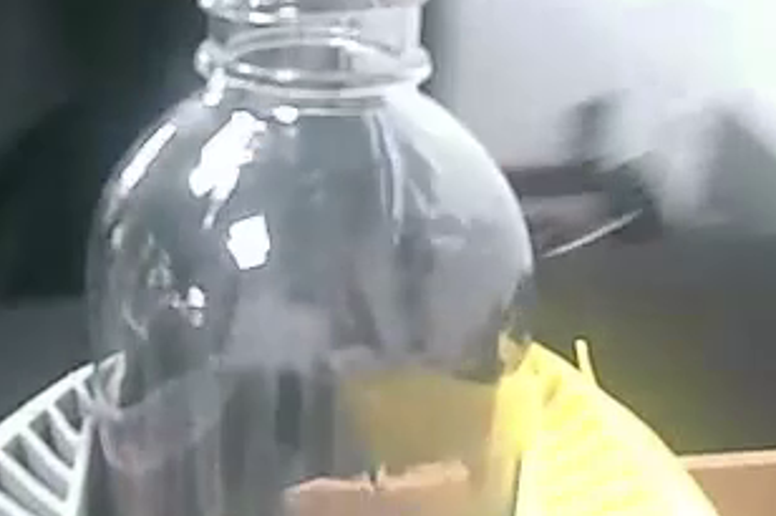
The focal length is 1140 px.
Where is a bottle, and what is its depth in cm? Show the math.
Location: (308, 252)
Edges: (112, 362), (517, 362)
Apparent size = 517 - 112 = 405 px
Physical size ≈ 3.6 cm
Depth = focal length * physical size / apparent size = 1140 * 3.6 / 405 = 10.1 cm
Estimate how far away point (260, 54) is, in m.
0.10
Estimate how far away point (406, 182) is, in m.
0.10
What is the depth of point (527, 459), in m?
0.10
